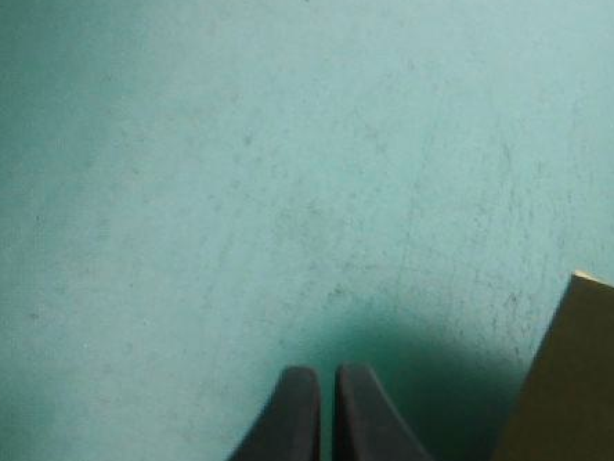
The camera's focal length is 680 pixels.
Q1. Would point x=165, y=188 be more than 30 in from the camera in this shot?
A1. no

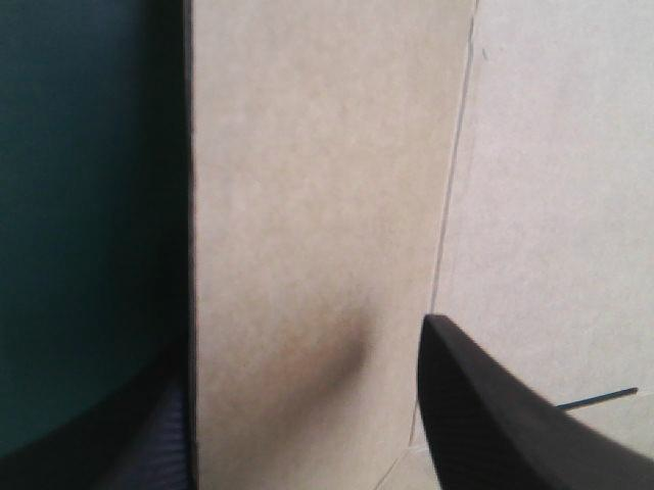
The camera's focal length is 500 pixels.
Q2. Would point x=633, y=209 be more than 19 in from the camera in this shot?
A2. no

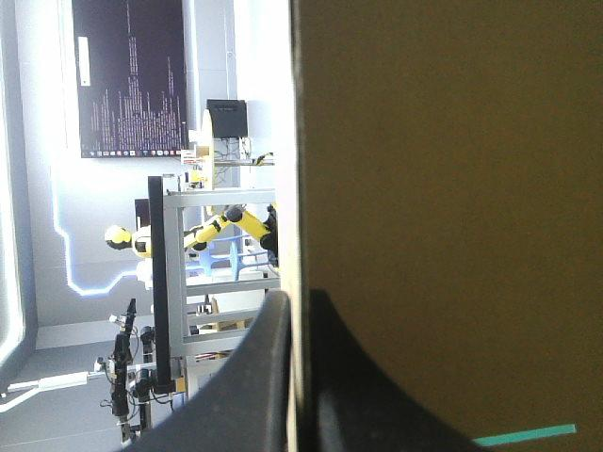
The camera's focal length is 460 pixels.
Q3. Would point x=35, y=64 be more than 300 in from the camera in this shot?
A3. no

